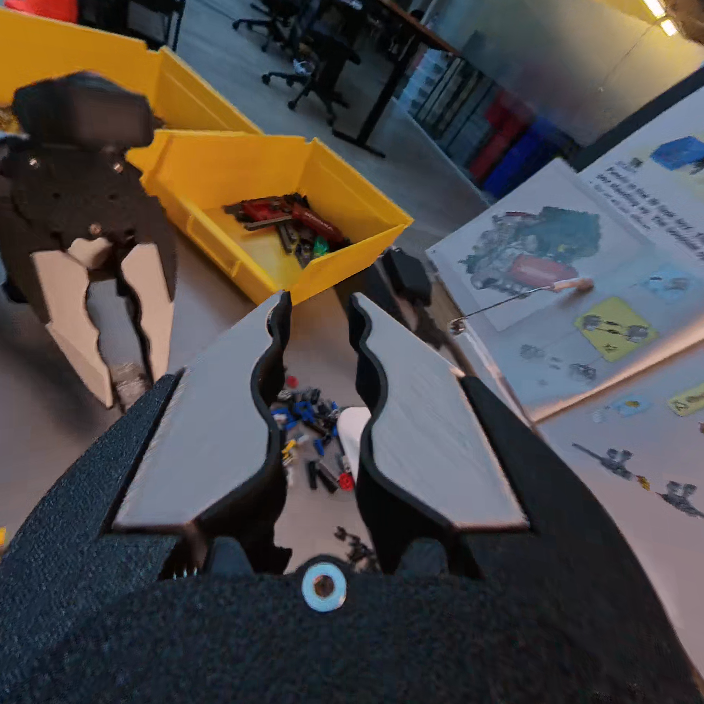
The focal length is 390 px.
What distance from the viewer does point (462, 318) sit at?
31.0cm

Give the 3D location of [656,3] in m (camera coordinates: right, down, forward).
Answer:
(2.665, -3.100, 3.523)

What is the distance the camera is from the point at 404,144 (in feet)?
14.012

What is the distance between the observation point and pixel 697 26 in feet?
11.048

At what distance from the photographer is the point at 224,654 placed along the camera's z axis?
46 millimetres

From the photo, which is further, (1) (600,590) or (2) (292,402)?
(2) (292,402)

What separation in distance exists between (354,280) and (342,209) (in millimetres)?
130

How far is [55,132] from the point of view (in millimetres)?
156

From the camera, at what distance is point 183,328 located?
37.2 cm

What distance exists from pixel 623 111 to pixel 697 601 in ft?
15.565

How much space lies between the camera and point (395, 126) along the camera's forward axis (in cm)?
455.9

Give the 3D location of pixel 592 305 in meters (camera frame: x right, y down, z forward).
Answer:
(0.158, -0.033, 0.269)

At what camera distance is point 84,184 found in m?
0.219

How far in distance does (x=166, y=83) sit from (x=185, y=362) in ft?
1.534

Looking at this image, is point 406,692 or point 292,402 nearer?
point 406,692

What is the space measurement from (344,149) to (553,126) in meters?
2.494

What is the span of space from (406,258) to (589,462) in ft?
1.625

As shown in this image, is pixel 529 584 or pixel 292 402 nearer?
pixel 529 584

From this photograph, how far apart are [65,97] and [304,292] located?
12.50 inches

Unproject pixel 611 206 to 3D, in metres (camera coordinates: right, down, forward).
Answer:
(0.183, -0.105, 0.287)

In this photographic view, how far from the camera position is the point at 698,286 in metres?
0.237
